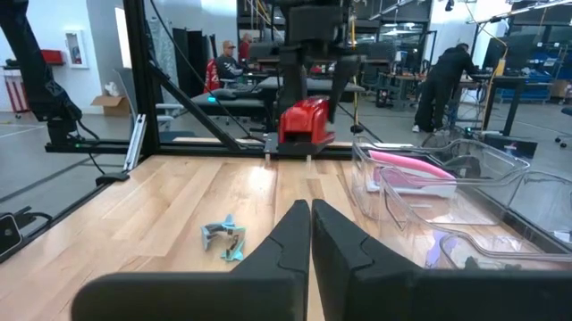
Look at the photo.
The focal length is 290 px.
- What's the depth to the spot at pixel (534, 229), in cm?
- About 42.8 centimeters
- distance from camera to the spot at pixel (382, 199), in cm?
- About 39.8 centimeters
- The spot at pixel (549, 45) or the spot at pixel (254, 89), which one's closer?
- The spot at pixel (254, 89)
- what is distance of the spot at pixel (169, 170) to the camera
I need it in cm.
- About 66.9 centimeters
